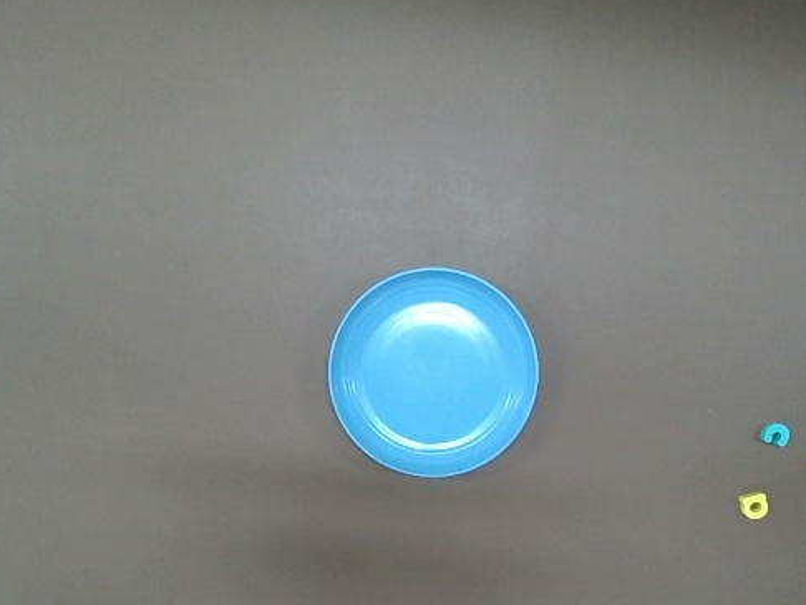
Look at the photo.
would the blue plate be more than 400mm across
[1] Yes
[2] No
[2] No
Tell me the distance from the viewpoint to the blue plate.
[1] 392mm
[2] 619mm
[2] 619mm
